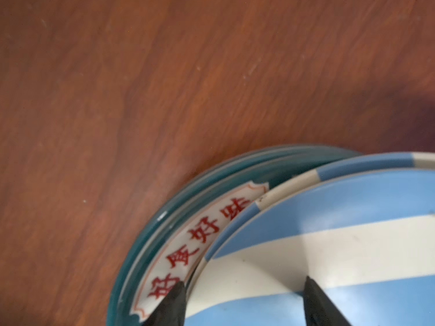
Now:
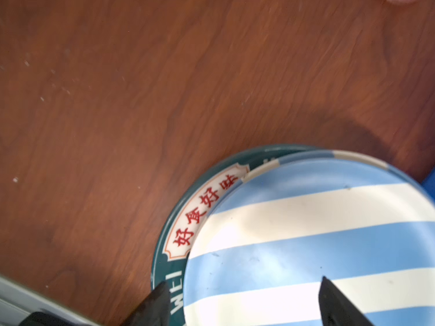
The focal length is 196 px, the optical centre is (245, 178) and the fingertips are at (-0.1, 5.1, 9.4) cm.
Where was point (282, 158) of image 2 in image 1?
[323, 169]
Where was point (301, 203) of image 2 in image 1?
[356, 238]
